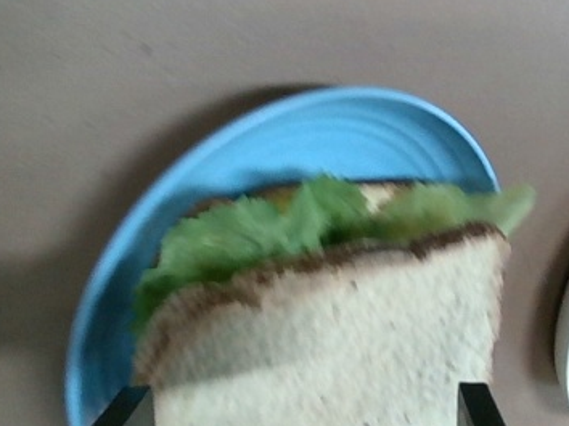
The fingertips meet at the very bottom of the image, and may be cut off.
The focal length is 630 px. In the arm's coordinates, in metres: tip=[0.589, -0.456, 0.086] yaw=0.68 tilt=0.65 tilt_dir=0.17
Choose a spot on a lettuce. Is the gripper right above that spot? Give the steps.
Lettuce: at (311, 217)
Where the gripper would land: (275, 368)
Offset right in the picture ~ 0.038 m
Offset up in the picture ~ 0.021 m
Picture right, in the arm's axes = (cos(yaw), sin(yaw)) = (cos(0.68), sin(0.68)) = (0.778, 0.629)
Picture up, in the arm's axes = (-sin(yaw), cos(yaw)) = (-0.629, 0.778)
Move = offset right * picture right + offset up * picture up = 0.038 * (0.778, 0.629) + 0.021 * (-0.629, 0.778) = (0.016, 0.040) m
Goal = tip + move = (0.589, -0.456) + (0.016, 0.040) = (0.605, -0.416) m
Length of the move = sqrt(0.016**2 + 0.040**2) = 0.043 m
Lined up (within 0.02 m)? 0.043 >= 0.02, so no
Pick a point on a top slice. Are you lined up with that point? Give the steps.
Top slice: at (327, 376)
Where the gripper would land: (275, 368)
Offset right in the picture ~ 0.017 m
Offset up in the picture ~ -0.010 m
Picture right, in the arm's axes = (cos(yaw), sin(yaw)) = (cos(0.68), sin(0.68)) = (0.778, 0.629)
Picture up, in the arm's axes = (-sin(yaw), cos(yaw)) = (-0.629, 0.778)
Move = offset right * picture right + offset up * picture up = 0.017 * (0.778, 0.629) + (-0.010) * (-0.629, 0.778) = (0.020, 0.003) m
Goal = tip + move = (0.589, -0.456) + (0.020, 0.003) = (0.609, -0.453) m
Length of the move = sqrt(0.020**2 + 0.003**2) = 0.02022 m
Lined up (within 0.02 m)? 0.02022 >= 0.02, so no
